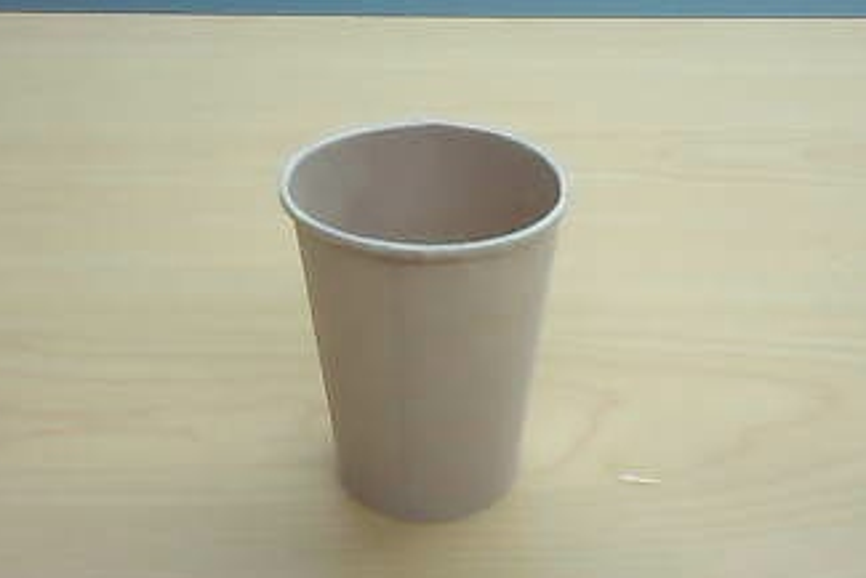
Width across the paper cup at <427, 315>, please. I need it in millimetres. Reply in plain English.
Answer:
The paper cup at <427, 315> measures 59 mm across.
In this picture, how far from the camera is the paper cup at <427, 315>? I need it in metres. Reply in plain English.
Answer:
The paper cup at <427, 315> has a depth from the camera of 0.29 m.
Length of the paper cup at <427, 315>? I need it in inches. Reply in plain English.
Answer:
From one end to the other, the paper cup at <427, 315> is roughly 4 in.
